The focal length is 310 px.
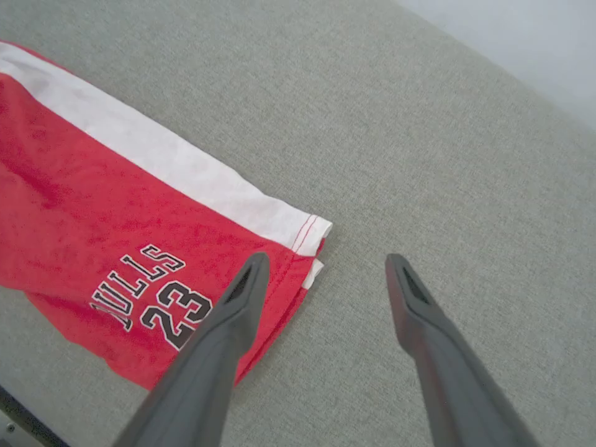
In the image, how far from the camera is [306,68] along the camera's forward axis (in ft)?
0.92

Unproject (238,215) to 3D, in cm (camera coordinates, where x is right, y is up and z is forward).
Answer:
(-4.2, 0.5, 22.6)

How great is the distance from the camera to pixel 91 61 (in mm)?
270

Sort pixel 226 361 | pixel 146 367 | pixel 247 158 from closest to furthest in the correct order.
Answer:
1. pixel 226 361
2. pixel 146 367
3. pixel 247 158

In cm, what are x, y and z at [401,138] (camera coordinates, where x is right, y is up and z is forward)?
(8.9, 7.3, 26.0)

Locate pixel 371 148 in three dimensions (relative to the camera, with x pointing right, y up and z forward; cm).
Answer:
(6.1, 6.2, 25.4)

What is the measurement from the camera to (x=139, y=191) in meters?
0.23

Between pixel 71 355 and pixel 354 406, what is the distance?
18.9cm

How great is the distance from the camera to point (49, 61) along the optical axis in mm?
269

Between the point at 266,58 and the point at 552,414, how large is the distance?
1.190ft

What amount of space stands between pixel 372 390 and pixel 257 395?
0.250 feet

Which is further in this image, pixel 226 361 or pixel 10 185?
pixel 10 185

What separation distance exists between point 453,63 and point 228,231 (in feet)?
0.89

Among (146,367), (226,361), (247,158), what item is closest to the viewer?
(226,361)

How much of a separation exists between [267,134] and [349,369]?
0.615ft

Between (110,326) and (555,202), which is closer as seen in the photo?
(110,326)

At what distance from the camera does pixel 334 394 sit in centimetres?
19.3

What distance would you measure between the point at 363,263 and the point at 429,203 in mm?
76

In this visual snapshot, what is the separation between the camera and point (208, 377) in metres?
0.07

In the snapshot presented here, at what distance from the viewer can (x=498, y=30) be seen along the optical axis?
1.246ft

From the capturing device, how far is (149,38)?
0.28m

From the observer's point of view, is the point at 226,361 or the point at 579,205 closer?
the point at 226,361

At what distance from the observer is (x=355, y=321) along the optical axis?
0.21 meters
